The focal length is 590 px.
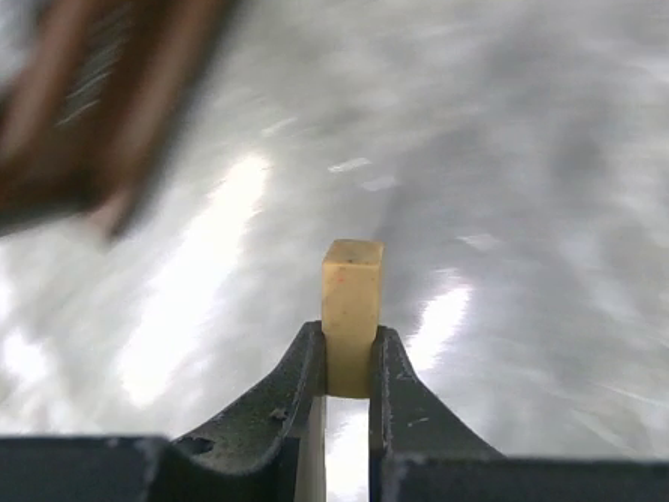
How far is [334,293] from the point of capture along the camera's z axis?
13.0 centimetres

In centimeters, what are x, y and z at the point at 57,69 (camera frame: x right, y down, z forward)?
(-6.2, -4.1, 13.8)

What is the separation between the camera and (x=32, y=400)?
0.212m

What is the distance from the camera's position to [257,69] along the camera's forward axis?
0.191 metres

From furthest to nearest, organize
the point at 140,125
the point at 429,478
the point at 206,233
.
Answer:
the point at 206,233 → the point at 140,125 → the point at 429,478

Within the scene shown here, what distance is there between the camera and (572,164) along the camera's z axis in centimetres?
19.2

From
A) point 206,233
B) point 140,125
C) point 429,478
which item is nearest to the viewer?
point 429,478

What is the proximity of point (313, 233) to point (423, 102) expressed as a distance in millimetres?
56

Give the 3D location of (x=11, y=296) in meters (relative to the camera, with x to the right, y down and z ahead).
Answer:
(-0.109, 0.016, 0.206)

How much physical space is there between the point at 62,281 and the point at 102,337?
0.023 meters

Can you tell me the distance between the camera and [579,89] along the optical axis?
188 mm

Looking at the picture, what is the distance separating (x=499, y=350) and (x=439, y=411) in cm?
12.1

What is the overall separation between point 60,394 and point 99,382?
1.5cm

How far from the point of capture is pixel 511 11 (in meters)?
0.185

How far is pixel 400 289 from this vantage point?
201mm

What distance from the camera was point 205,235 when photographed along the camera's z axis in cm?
20.0

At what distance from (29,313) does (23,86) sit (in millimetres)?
96

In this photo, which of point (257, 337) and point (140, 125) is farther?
point (257, 337)

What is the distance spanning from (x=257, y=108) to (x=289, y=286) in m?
0.059

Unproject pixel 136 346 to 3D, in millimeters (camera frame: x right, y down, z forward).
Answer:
(-68, 33, 208)

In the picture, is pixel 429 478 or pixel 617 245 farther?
pixel 617 245

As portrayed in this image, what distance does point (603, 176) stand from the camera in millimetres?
192

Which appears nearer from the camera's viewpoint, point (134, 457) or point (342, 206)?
point (134, 457)
